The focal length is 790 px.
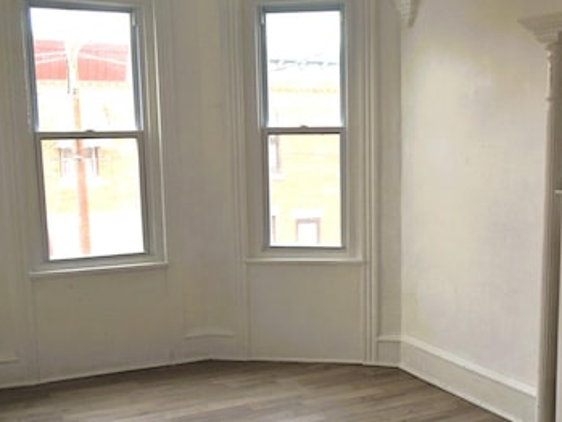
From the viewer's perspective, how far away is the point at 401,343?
4891 millimetres

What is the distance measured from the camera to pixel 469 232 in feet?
13.7

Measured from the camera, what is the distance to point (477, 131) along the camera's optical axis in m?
4.10

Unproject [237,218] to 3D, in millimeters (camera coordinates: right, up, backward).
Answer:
(-274, -49, -5075)

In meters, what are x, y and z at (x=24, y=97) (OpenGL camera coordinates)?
(-1.45, 0.64, -4.67)

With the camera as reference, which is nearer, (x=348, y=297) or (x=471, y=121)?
(x=471, y=121)

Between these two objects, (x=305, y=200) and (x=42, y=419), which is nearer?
(x=42, y=419)

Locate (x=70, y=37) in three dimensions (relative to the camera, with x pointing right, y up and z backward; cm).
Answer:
(-122, 101, -481)

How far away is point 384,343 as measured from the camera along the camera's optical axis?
4940mm

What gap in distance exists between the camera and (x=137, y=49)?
492cm

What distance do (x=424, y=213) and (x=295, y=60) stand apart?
127 centimetres

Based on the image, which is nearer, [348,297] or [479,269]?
[479,269]

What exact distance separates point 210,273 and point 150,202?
0.59m

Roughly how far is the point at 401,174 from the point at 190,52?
1.50 meters

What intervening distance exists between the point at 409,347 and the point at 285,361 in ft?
2.74

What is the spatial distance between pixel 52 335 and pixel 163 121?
146 centimetres

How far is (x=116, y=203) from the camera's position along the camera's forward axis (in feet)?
16.3

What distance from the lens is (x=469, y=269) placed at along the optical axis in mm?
4200

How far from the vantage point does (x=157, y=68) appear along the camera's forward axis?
4905 mm

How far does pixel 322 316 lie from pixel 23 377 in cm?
185

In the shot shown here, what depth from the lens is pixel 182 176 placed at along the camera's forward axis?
16.5 ft
